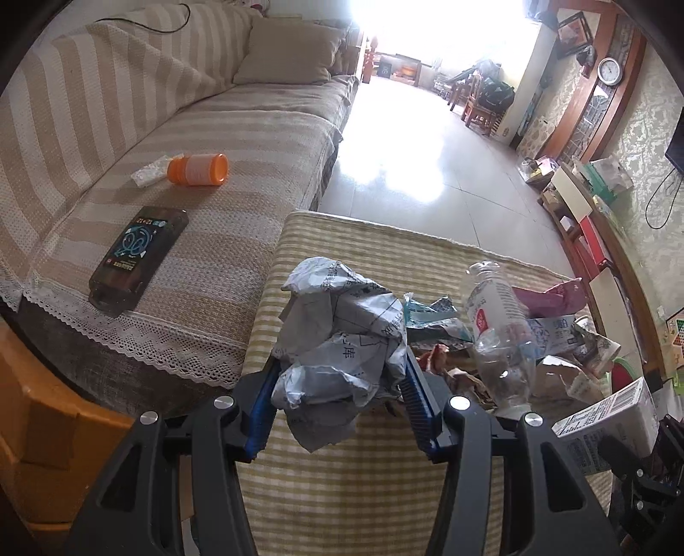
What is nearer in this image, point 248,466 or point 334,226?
point 248,466

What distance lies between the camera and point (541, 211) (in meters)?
1.449

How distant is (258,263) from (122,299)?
19.4 cm

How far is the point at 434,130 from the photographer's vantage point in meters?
1.841

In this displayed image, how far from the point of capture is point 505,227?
1.192m

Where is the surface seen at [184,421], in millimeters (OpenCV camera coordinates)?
(-52, 44, 67)

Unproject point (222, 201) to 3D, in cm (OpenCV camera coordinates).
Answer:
(-20.2, -14.5, 39.1)

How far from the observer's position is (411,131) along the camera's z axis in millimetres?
1708

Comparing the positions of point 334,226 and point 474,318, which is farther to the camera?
point 334,226

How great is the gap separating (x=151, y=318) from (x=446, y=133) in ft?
7.861

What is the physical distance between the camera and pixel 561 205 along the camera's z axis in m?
1.261

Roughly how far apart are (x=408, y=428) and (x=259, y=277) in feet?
0.797

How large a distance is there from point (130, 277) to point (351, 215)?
852mm

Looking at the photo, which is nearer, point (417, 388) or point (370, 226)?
point (417, 388)

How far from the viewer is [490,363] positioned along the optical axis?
18.7 centimetres

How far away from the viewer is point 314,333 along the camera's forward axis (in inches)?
3.71

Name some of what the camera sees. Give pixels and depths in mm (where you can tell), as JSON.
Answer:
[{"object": "checked tablecloth", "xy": [368, 479], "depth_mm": 169}, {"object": "orange bottle", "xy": [199, 170], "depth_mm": 373}, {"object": "dark flat box", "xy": [139, 252], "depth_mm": 279}, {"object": "striped sofa", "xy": [240, 141], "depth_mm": 522}, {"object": "orange stool", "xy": [51, 428]}, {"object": "crumpled grey paper ball", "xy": [342, 334], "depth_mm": 93}]

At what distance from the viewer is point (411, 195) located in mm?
1163
